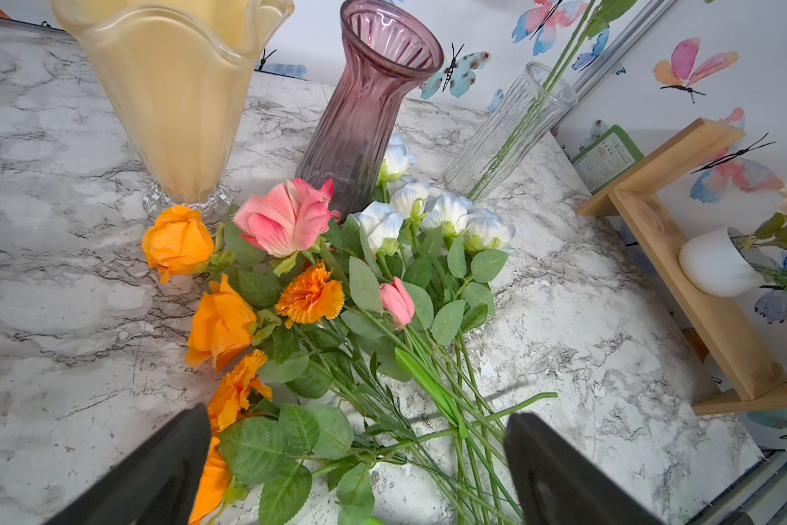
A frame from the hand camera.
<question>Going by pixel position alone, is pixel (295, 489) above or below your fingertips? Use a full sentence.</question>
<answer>Pixel (295, 489) appears below the fingertips in the photo.</answer>
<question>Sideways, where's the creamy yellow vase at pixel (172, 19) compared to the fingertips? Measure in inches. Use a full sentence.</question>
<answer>The off-center distance of the creamy yellow vase at pixel (172, 19) from the gripper centerline is 3.8 in left.</answer>
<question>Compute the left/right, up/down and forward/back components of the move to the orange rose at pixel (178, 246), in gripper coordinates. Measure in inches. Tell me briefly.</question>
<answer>You'd move 6.4 in left, 1.8 in down and 7.8 in forward.</answer>
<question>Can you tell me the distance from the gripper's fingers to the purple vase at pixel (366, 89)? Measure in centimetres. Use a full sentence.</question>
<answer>Measured at the fingertips, my distance to the purple vase at pixel (366, 89) is 26.5 cm.</answer>
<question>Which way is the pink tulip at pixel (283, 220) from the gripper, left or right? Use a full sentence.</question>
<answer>With respect to the fingers, the pink tulip at pixel (283, 220) is located on the left.</answer>
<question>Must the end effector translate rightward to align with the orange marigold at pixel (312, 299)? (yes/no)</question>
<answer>no</answer>
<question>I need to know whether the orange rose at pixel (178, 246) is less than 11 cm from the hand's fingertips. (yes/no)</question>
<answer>no</answer>
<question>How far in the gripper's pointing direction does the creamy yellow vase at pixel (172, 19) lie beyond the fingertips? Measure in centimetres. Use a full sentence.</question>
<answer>Only counting the approach direction, the creamy yellow vase at pixel (172, 19) is forward of the fingertip plane by 13.6 cm.</answer>
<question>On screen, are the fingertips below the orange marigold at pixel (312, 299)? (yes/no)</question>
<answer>Yes.</answer>
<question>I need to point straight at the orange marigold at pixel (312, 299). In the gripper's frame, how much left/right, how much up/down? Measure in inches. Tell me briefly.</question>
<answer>It's 1.5 in left and 2.9 in down.</answer>
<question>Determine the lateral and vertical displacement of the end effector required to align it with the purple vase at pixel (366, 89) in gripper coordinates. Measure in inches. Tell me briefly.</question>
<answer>It's 0.4 in right and 2.9 in up.</answer>
